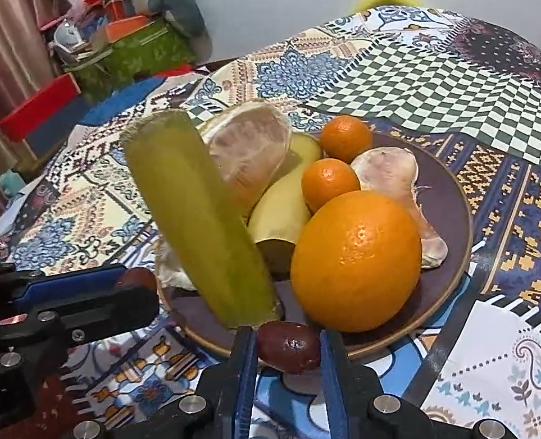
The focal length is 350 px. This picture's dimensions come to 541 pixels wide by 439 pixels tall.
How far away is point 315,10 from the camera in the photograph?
1.275 m

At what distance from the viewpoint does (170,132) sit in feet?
0.454

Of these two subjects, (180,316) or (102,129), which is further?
(102,129)

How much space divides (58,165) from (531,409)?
0.535m

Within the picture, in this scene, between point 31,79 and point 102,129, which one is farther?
point 31,79

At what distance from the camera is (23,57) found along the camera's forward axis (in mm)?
1304

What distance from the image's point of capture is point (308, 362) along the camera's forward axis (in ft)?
0.390

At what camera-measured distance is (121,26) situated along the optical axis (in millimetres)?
1299

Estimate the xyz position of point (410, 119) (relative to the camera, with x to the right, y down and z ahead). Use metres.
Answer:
(0.132, -0.098, 0.306)

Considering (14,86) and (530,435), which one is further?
(14,86)

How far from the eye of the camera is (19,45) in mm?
1269

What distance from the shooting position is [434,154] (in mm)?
247

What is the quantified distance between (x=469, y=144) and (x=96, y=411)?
32.1cm

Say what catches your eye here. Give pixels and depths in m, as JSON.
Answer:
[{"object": "banana", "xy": [280, 214], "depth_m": 0.186}]

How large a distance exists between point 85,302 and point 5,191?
1780mm

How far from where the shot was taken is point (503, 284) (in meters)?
0.148

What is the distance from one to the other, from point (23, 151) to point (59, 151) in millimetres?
165

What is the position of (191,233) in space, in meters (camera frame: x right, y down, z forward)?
(-0.034, 0.006, 0.148)
